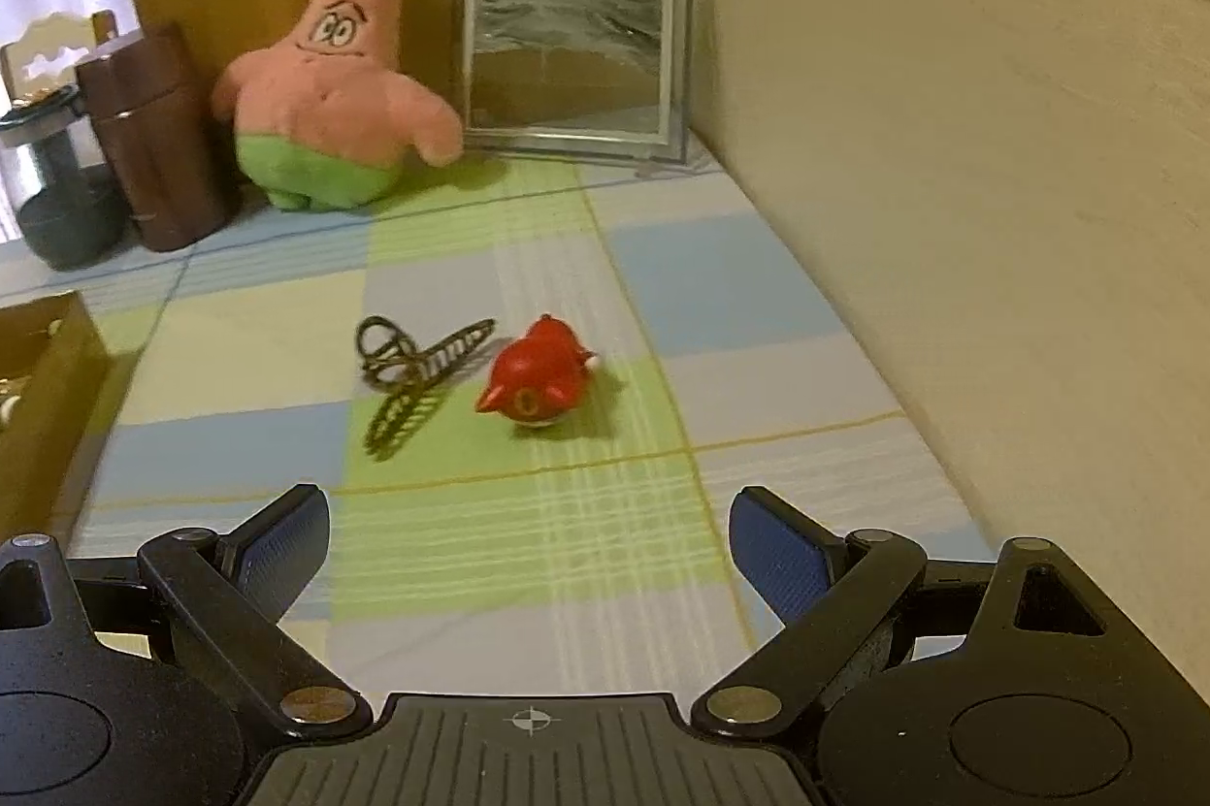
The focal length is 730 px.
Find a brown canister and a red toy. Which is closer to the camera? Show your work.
Brown canister: pixel (146, 104), depth ≈ 54.2 cm
Red toy: pixel (539, 375), depth ≈ 35.0 cm
Comparison: 35.0 < 54.2
Answer: red toy
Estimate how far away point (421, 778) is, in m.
0.048
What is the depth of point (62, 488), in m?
0.376
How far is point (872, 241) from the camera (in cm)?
36.0
